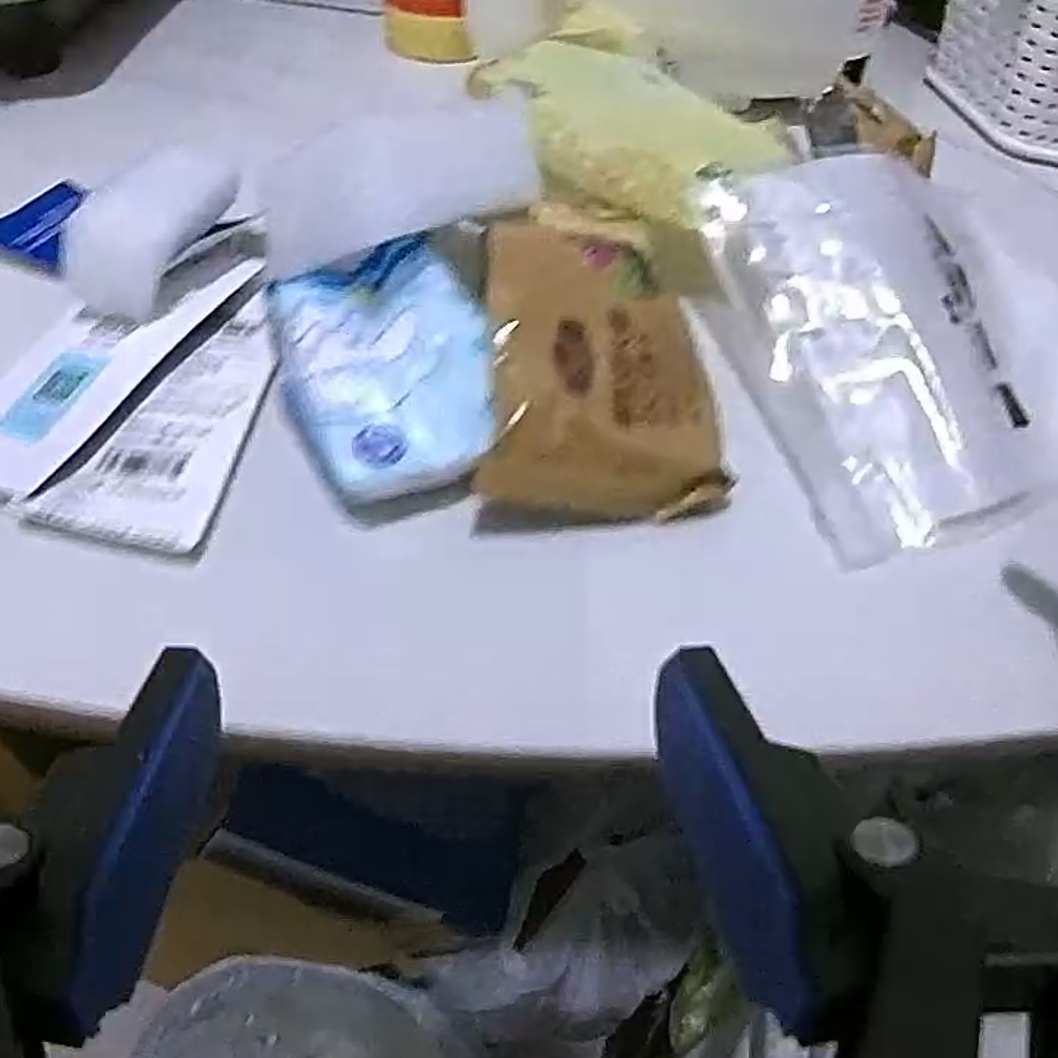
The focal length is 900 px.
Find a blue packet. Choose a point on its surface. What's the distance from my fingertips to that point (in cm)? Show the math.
Where the fingertips would meet: pixel (430, 669), depth ≈ 13.1 cm
Blue packet: pixel (389, 372), depth ≈ 20.6 cm
Forward = object depth − fingertip depth = 20.6 − 13.1 = 7.5 cm
Right of the fingertips ≈ -1.0 cm
Down from the fingertips ≈ -4.9 cm
Total distance = √(forward² + right² + down²) = √(7.5² + (-1.0)² + (-4.9)²) = 9.0 cm
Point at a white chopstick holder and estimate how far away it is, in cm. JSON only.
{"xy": [1055, 50], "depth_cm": 32.0}
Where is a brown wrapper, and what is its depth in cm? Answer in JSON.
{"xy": [601, 387], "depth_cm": 19.7}
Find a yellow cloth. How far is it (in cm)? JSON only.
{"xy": [623, 116], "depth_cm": 26.3}
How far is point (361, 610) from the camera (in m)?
0.184
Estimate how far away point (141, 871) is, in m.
0.082
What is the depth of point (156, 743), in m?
0.095
